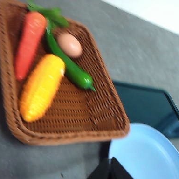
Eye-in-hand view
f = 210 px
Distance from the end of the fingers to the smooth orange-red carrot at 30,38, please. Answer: approximately 32.1 centimetres
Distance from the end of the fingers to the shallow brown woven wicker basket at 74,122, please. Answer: approximately 25.7 centimetres
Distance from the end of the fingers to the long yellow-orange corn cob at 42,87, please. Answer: approximately 23.4 centimetres
